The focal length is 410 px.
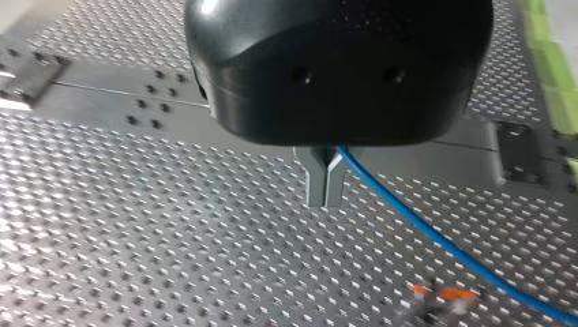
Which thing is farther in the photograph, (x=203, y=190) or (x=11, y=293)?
(x=203, y=190)

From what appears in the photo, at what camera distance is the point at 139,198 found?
1.443ft

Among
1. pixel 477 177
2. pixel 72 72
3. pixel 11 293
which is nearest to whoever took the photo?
pixel 11 293

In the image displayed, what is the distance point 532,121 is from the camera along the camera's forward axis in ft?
1.793

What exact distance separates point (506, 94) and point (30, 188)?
0.604 metres

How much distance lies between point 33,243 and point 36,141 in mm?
140

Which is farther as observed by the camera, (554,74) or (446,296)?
(554,74)

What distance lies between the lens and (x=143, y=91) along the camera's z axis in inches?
21.36

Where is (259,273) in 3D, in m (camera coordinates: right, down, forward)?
(-0.032, 0.092, 0.395)

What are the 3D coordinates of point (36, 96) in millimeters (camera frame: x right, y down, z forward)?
(-324, -101, 522)

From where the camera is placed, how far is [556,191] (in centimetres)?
47.7

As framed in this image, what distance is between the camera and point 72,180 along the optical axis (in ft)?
1.472

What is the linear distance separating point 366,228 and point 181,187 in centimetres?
20.3

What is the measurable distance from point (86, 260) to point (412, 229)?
1.061 feet

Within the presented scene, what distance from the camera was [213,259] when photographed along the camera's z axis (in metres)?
0.402

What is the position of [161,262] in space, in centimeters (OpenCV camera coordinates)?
(-12.6, 8.2, 39.6)

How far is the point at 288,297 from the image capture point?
382 millimetres

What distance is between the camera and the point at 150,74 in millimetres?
566

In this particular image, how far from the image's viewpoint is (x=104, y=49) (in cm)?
59.4

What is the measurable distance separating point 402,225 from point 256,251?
0.509 feet

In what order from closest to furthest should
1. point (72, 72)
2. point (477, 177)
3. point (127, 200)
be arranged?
point (127, 200) → point (477, 177) → point (72, 72)

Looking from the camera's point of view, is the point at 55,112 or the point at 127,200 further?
the point at 55,112

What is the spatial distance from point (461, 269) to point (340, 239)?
12.2cm
